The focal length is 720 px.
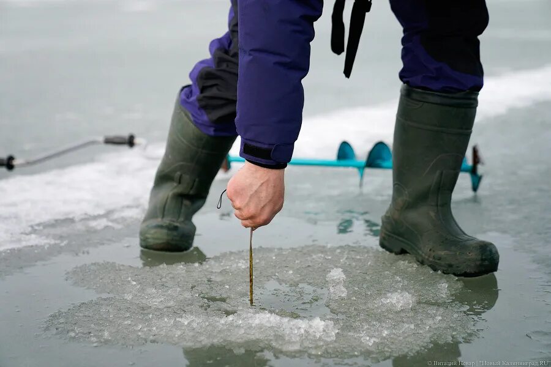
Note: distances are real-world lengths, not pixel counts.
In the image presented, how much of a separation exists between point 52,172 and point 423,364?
75.0 inches

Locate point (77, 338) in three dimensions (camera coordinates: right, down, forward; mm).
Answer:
(-428, 335, 1557)

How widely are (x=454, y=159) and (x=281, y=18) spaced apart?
75cm

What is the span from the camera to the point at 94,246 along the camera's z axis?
7.11 feet

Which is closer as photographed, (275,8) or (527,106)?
(275,8)

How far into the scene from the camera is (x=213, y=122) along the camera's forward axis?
6.74 feet

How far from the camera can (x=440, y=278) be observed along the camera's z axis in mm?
1889

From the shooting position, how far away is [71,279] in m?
1.90

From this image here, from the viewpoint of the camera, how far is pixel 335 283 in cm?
184

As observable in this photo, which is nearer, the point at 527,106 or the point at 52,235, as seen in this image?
the point at 52,235

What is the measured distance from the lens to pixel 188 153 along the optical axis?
2139 mm

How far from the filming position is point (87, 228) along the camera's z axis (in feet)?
7.57

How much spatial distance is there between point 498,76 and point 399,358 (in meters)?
3.82

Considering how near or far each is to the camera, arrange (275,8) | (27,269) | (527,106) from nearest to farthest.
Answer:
(275,8) < (27,269) < (527,106)

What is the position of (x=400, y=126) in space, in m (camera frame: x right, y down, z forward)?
(0.35, -0.16, 2.04)

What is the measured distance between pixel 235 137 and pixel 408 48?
1.84 feet

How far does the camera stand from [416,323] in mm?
1598

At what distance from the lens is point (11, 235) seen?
7.21 ft

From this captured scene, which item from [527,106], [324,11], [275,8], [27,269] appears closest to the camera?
[275,8]

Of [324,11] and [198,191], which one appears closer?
[198,191]

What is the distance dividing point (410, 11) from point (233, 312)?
92 centimetres

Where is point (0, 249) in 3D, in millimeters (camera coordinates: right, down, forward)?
(-799, 191, 2096)

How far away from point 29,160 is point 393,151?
1359mm
